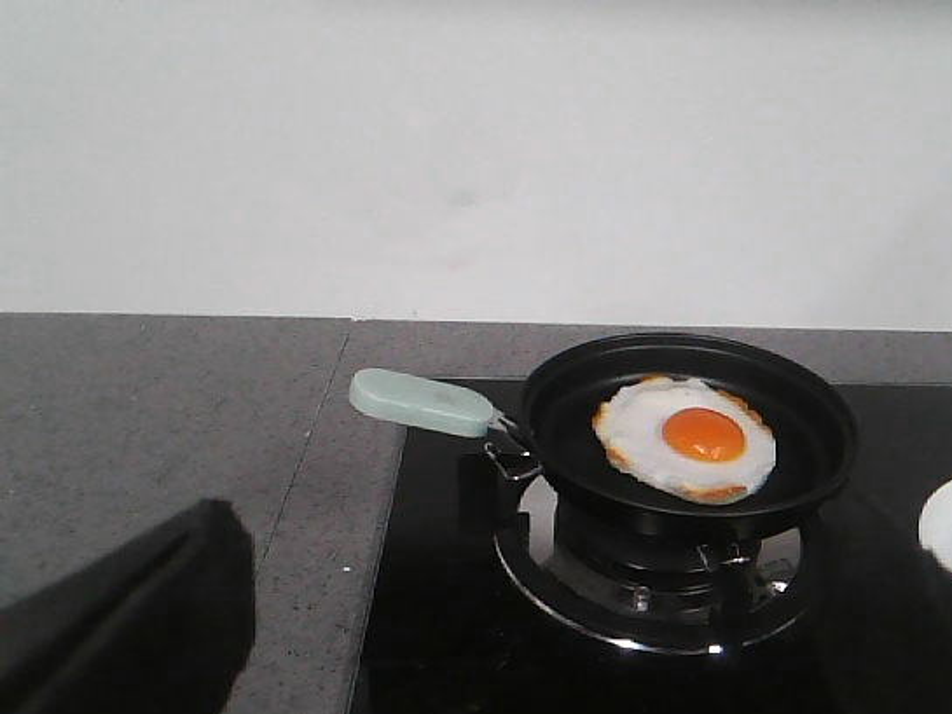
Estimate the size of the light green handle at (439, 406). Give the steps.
Real size ≈ 6.4 cm
Opposite edges: (352, 387), (493, 419)
Apparent size = √((493 - 352)² + (419 - 387)²) = 145 px
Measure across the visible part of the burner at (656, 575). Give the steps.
Real size ≈ 15.8 cm
Opposite edges: (496, 548), (808, 601)
Apparent size = √((808 - 496)² + (601 - 548)²) = 316 px
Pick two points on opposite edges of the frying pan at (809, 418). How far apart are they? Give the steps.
Real size ≈ 23.0 cm
Opposite edges: (354, 403), (855, 453)
Apparent size = √((855 - 354)² + (453 - 403)²) = 503 px
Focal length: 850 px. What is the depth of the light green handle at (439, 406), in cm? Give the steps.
Distance = focal length · real size / apparent size = 850 · 6.4 / 145 = 37.5 cm
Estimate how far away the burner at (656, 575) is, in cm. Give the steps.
Distance = focal length · real size / apparent size = 850 · 15.8 / 316 = 42.5 cm
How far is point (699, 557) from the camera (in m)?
0.412
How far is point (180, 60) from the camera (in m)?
0.590
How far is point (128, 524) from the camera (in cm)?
46.7
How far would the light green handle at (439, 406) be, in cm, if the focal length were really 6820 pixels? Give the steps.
Distance = focal length · real size / apparent size = 6820 · 6.4 / 145 = 301.0 cm
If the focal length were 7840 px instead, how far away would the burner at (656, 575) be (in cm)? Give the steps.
Distance = focal length · real size / apparent size = 7840 · 15.8 / 316 = 392.0 cm
